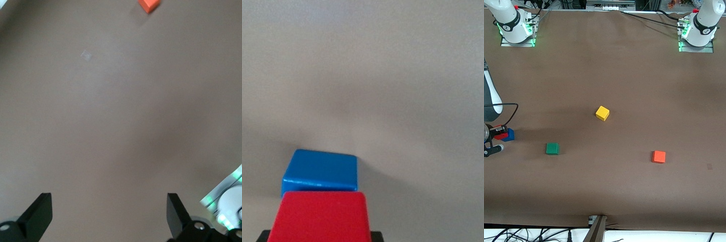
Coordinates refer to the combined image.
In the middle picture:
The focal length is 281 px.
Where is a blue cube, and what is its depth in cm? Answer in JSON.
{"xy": [319, 171], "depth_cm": 19.7}
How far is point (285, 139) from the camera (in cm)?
22.2
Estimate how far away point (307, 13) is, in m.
0.186
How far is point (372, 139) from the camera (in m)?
0.219
